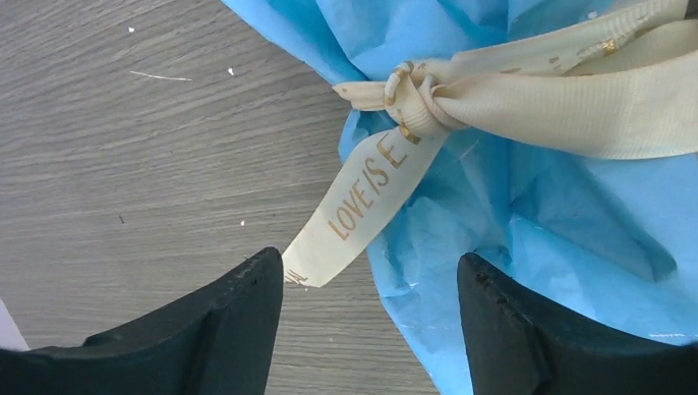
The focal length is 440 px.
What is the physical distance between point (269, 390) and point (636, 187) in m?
0.233

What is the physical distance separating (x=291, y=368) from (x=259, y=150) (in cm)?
12.5

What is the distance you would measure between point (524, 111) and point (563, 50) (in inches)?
0.56

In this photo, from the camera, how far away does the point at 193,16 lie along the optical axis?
0.620ft

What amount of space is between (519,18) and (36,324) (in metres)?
0.404

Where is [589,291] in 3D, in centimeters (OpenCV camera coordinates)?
(7.0, 2.7, 12.2)

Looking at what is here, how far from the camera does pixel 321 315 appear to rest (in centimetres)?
22.1

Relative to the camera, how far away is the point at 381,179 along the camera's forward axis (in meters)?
0.125

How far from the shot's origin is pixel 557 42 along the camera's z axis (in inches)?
3.33

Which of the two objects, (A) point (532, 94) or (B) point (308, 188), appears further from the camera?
(B) point (308, 188)

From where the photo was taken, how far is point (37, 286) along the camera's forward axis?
32.8cm

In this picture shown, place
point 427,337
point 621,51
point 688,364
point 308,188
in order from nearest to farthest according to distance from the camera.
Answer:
1. point 688,364
2. point 621,51
3. point 427,337
4. point 308,188

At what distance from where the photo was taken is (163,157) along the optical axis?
0.744 feet

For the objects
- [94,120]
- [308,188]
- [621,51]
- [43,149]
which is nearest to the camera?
[621,51]

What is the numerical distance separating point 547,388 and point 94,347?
69mm

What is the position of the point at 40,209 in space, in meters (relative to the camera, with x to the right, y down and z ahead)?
(-0.196, 0.008, 0.290)

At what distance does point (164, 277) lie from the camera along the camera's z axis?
26.3 centimetres

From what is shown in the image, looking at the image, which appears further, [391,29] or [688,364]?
[391,29]

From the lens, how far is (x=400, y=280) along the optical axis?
0.163 m

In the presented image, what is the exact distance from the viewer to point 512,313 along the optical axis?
0.086 meters

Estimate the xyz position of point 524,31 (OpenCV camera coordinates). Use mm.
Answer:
(39, -37, 95)

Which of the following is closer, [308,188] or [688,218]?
[688,218]

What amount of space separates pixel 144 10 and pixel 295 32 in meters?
0.108
